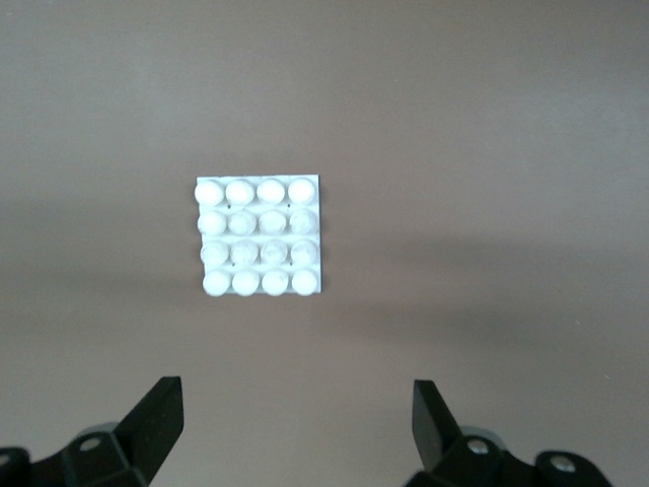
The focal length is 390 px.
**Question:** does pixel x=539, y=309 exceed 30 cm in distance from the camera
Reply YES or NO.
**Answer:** YES.

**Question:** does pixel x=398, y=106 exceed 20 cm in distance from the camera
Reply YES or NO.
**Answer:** YES.

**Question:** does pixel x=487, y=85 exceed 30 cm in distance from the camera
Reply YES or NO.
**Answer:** YES.

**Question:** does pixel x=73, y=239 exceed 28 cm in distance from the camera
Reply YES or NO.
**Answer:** YES.

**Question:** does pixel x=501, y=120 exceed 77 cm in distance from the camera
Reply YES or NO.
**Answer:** NO.

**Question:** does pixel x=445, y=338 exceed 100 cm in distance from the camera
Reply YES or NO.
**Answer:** NO.

